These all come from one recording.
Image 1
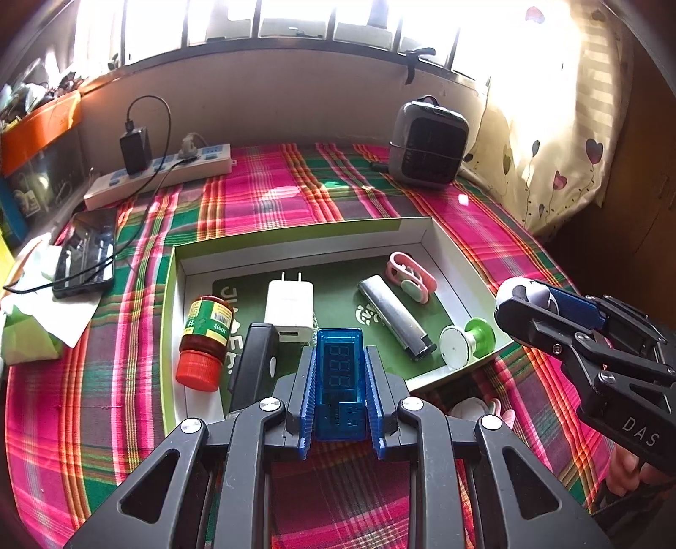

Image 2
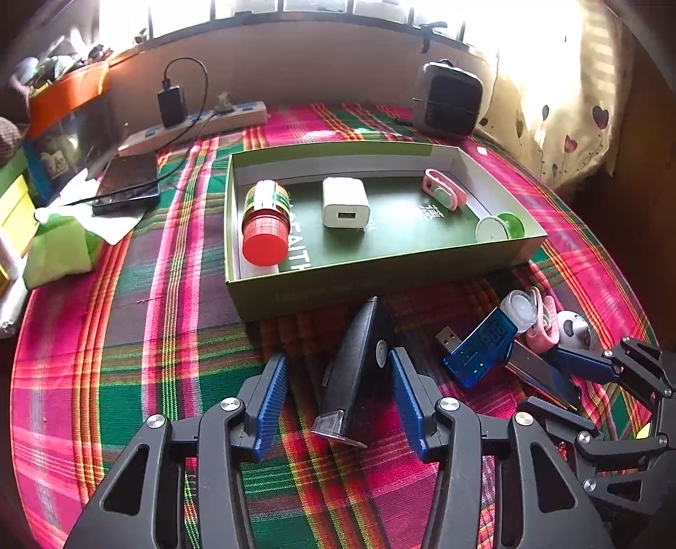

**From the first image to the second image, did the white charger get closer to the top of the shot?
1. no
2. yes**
2

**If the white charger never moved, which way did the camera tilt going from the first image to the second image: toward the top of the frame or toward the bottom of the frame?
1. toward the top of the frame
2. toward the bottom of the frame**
2

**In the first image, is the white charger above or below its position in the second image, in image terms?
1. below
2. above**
1

